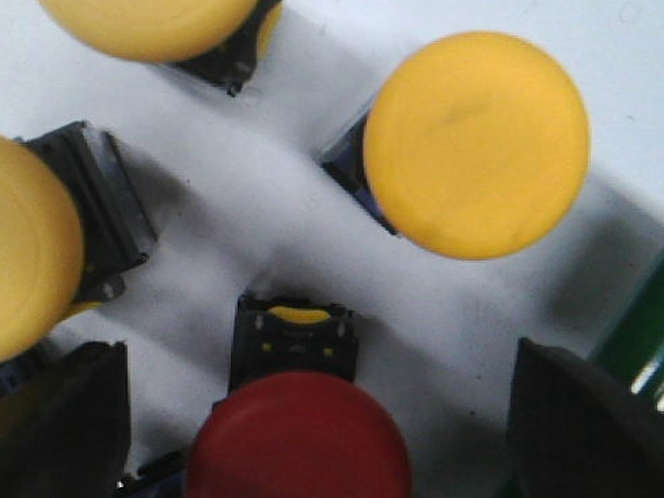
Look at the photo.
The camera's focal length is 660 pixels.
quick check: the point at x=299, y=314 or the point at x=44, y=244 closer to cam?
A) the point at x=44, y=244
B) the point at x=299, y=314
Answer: A) the point at x=44, y=244
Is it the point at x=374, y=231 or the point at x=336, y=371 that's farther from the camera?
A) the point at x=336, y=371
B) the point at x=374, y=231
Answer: B) the point at x=374, y=231
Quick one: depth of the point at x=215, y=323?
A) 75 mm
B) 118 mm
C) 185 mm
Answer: C) 185 mm
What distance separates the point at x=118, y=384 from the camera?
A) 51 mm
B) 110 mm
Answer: B) 110 mm
